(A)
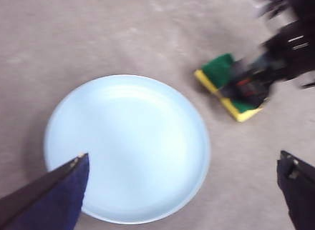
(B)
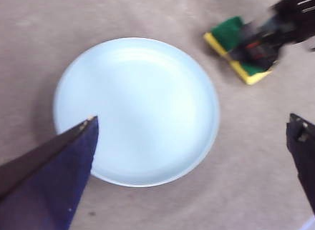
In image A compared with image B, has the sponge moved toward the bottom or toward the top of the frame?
toward the bottom
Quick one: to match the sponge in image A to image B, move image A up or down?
up
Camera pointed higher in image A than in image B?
yes
